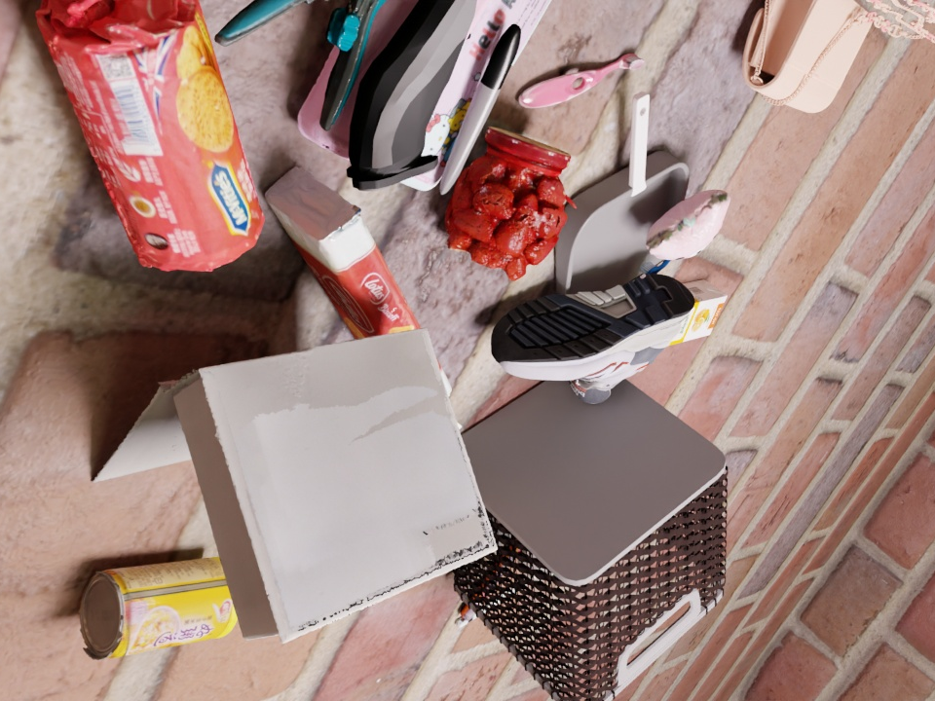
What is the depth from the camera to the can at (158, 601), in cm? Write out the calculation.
Opposite edges: (79, 620), (229, 592)
True size across the line of sight ≈ 12.2 cm
Apparent size = sqrt((229 - 79)^2 + (620 - 592)^2) = 153 px
Focal length ≈ 890 px
Distance from the camera = focal length * true size / apparent size = 890 * 12.2 / 153 = 71.0 cm
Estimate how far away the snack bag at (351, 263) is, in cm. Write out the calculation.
Opposite edges: (291, 168), (396, 333)
True size across the line of sight ≈ 14.8 cm
Apparent size = sqrt((396 - 291)^2 + (333 - 168)^2) = 196 px
Distance from the camera = focal length * true size / apparent size = 890 * 14.8 / 196 = 67.2 cm
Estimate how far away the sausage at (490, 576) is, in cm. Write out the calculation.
Opposite edges: (514, 537), (459, 625)
True size across the line of sight ≈ 13.4 cm
Apparent size = sqrt((514 - 459)^2 + (625 - 537)^2) = 104 px
Distance from the camera = focal length * true size / apparent size = 890 * 13.4 / 104 = 114.7 cm
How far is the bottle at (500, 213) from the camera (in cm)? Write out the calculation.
Opposite edges: (537, 141), (482, 265)
True size across the line of sight ≈ 11.0 cm
Apparent size = sqrt((537 - 482)^2 + (265 - 141)^2) = 136 px
Distance from the camera = focal length * true size / apparent size = 890 * 11.0 / 136 = 72.0 cm
